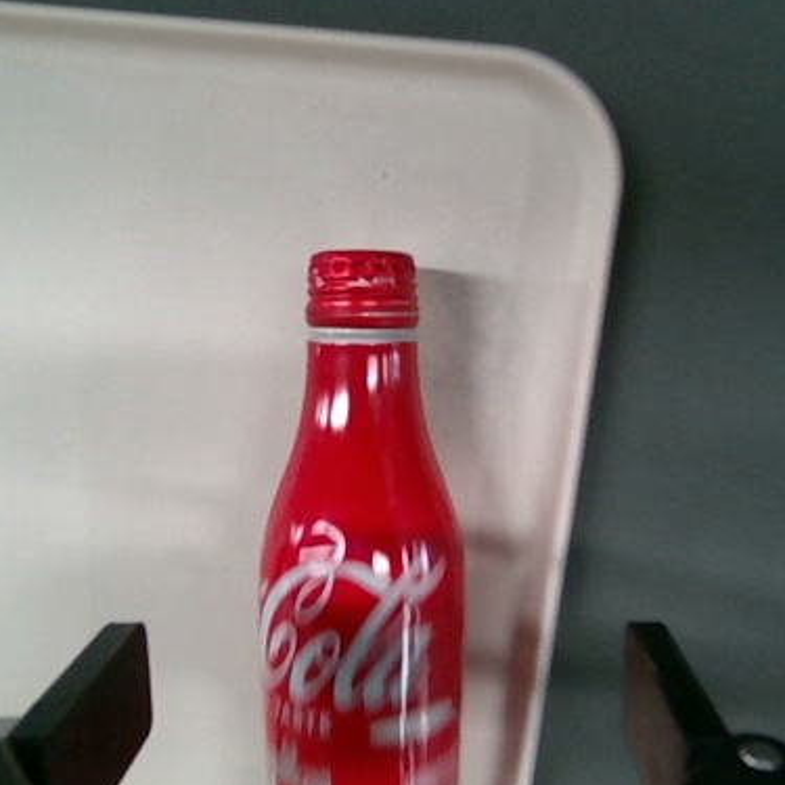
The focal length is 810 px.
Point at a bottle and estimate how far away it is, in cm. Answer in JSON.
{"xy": [365, 568], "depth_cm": 18.5}
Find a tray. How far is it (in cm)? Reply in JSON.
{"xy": [21, 277], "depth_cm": 25.3}
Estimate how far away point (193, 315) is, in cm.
24.6
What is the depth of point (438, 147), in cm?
23.5
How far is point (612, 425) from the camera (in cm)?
23.2
